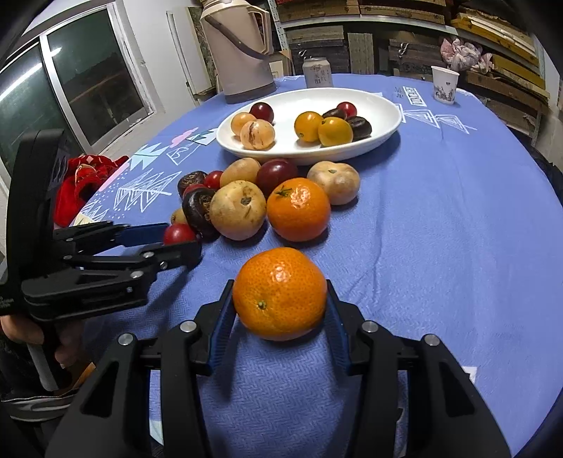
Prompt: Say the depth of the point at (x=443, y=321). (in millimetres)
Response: 95 millimetres.

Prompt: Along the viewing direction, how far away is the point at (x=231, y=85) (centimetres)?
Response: 49.5 centimetres.

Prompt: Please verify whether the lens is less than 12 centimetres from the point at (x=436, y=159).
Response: No.

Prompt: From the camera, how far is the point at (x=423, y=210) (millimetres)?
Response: 155 millimetres.

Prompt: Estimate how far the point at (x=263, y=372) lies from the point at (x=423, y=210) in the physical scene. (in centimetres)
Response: 17.3 centimetres.

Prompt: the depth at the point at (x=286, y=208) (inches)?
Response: 5.6 inches.

